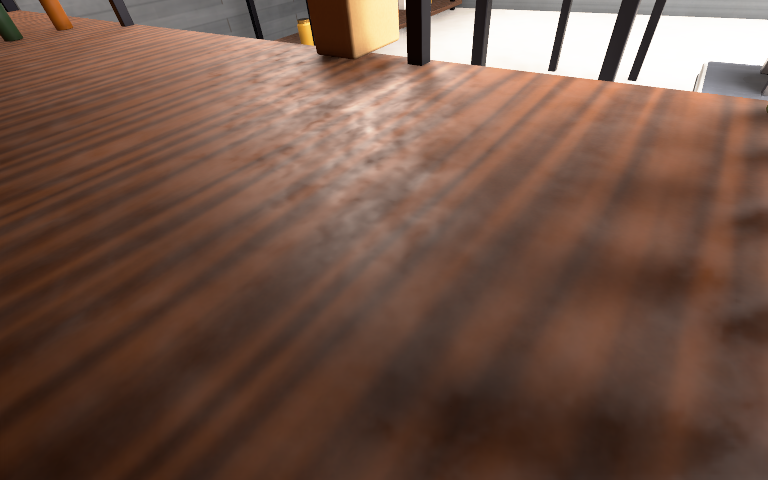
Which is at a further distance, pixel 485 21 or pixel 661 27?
pixel 661 27

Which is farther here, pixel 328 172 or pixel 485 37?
pixel 485 37

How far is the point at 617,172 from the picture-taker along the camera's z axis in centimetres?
39.3

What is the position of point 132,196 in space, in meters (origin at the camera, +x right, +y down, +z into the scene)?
(-0.303, -0.052, 0.432)

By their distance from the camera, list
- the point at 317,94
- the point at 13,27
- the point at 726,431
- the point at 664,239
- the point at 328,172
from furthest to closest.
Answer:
the point at 13,27, the point at 317,94, the point at 328,172, the point at 664,239, the point at 726,431

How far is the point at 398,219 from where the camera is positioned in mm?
361

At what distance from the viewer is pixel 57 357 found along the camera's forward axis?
268 mm

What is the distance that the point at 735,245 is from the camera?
11.84 inches

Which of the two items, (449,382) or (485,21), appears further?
(485,21)

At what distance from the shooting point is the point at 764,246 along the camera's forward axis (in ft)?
0.976

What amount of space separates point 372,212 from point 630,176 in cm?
28.0

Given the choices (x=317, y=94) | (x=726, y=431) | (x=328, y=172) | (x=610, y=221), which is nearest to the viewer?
(x=726, y=431)

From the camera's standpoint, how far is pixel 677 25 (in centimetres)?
317.4

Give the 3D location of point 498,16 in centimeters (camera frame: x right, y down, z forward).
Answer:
(126.8, -247.5, 397.3)

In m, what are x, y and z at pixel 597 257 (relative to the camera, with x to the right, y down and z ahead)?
(0.180, 0.015, 0.302)

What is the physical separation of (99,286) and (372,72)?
595mm

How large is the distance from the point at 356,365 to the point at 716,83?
2211mm

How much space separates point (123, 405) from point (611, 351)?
1.065ft

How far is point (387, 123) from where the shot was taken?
0.533 metres

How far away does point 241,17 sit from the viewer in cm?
335.8

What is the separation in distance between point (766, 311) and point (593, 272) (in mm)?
109

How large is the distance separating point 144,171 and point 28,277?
0.189 metres

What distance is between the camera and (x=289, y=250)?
0.338 m
